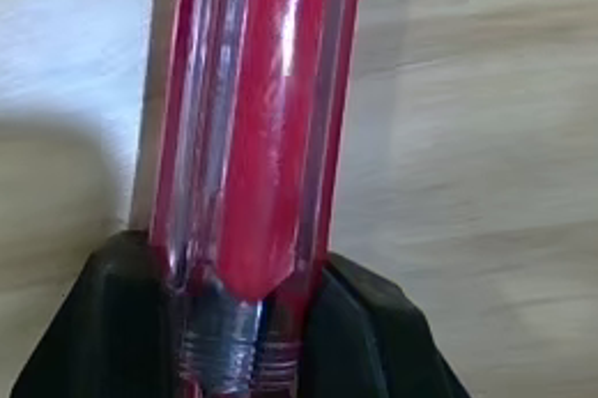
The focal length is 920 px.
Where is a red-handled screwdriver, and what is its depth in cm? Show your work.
Position in the image: (256, 63)
Edges: (163, 115), (339, 136)
Span in the image = sqrt((339 - 163)**2 + (136 - 115)**2) = 177 px
True span ~ 2.0 cm
Distance = focal length * true span / span in the image = 920 * 2.0 / 177 = 10.4 cm
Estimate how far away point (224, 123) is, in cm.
10.2
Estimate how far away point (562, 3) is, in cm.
12.3
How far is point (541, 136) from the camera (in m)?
0.122
